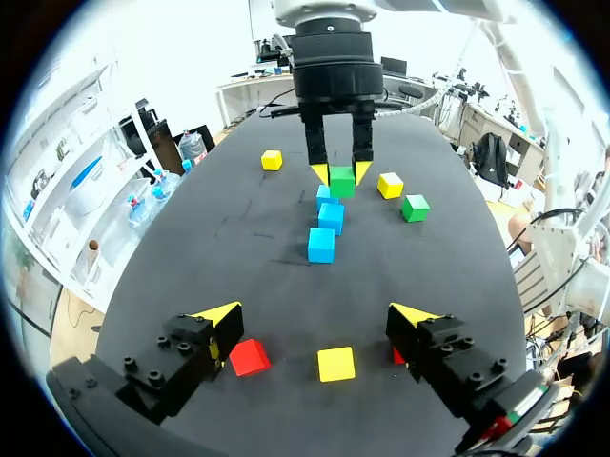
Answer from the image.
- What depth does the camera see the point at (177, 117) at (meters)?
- about 1.668 meters
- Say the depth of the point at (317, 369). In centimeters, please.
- about 16.7 centimeters
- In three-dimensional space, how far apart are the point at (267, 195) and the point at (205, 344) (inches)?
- about 11.5 inches
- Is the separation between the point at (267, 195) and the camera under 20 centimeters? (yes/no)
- no
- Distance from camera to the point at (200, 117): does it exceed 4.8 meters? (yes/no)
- no
